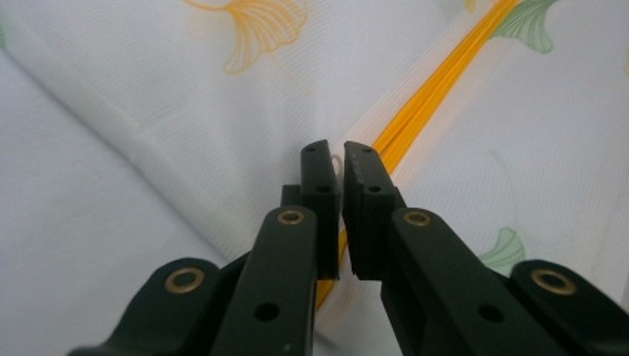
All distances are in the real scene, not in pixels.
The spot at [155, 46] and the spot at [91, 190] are 6 cm apart.
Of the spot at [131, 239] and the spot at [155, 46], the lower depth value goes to the spot at [131, 239].
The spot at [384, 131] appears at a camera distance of 12 cm.
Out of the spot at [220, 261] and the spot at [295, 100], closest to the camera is the spot at [220, 261].
